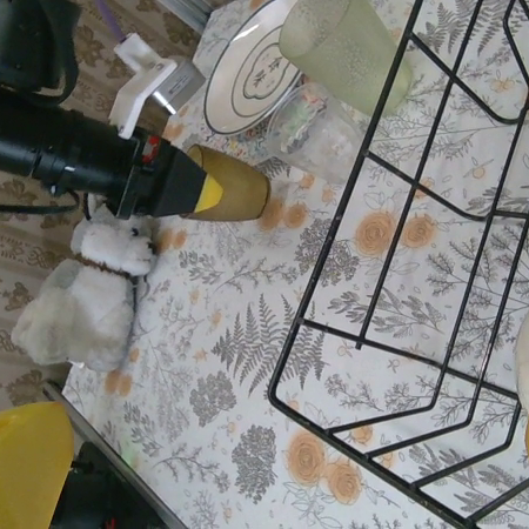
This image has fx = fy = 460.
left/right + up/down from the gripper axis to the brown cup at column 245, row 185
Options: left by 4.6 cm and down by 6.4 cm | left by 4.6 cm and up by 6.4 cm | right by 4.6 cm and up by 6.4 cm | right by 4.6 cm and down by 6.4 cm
left by 4.6 cm and down by 6.4 cm
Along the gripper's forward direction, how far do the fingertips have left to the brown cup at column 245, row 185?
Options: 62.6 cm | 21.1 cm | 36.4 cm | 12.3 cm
36.4 cm
